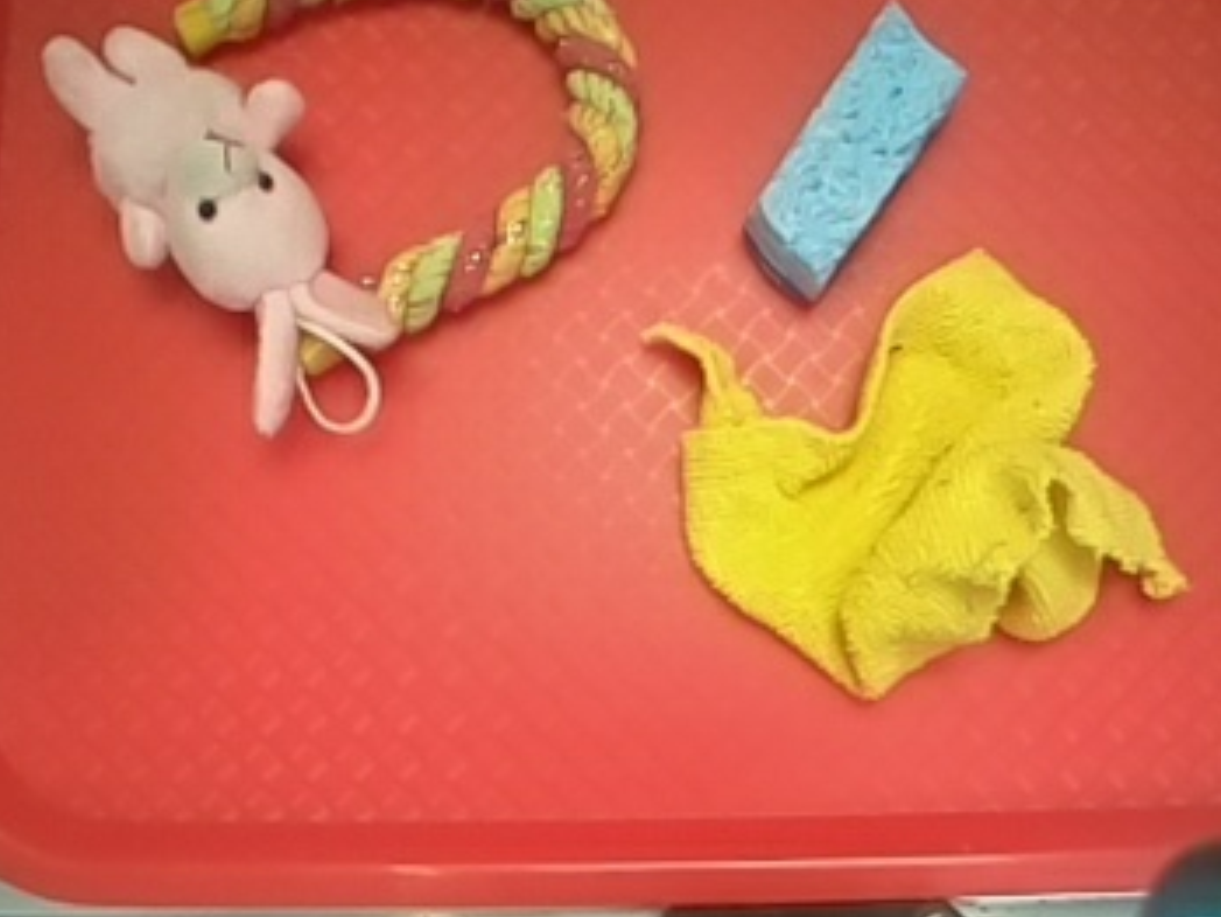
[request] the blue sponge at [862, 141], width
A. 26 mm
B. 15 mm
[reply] A
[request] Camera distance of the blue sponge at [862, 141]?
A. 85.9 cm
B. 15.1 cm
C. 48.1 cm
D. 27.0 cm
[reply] D
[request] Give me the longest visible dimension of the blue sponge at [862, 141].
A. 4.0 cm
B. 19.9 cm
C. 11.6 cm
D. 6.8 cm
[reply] D
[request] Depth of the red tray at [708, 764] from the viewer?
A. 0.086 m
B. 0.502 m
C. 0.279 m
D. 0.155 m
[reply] C
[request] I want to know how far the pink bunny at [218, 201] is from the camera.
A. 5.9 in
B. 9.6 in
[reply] B
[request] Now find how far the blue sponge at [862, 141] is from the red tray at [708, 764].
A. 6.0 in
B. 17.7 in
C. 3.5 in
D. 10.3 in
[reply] A
